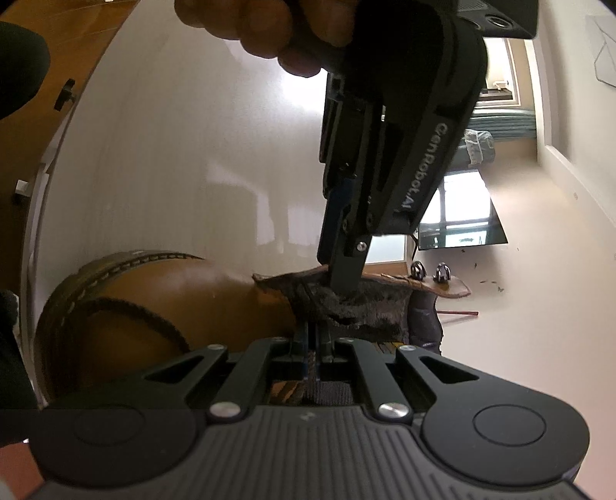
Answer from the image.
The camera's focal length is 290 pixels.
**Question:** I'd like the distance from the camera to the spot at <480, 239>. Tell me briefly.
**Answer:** 1934 millimeters or so.

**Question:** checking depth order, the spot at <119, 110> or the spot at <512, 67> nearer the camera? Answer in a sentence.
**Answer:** The spot at <119, 110> is in front.

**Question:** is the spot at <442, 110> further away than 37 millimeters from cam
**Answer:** Yes.

